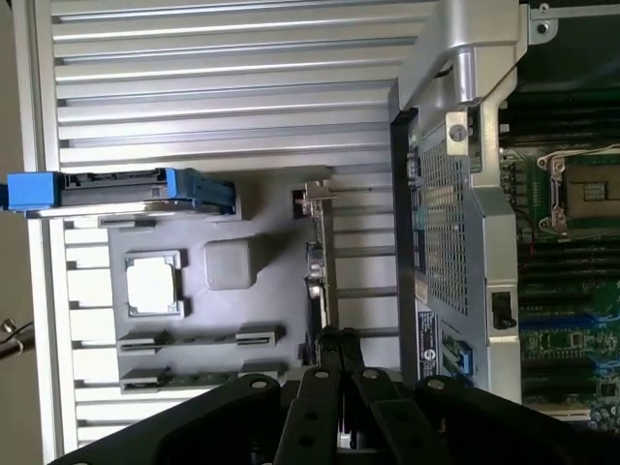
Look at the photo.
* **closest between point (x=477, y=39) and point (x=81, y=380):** point (x=477, y=39)
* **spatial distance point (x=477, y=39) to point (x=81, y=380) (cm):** 44.0
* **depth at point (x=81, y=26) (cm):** 36.9
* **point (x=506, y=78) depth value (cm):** 20.9
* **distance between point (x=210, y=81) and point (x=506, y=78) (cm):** 26.6
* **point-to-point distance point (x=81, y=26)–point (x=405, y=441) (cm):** 45.3
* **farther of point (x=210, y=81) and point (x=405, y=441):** point (x=210, y=81)
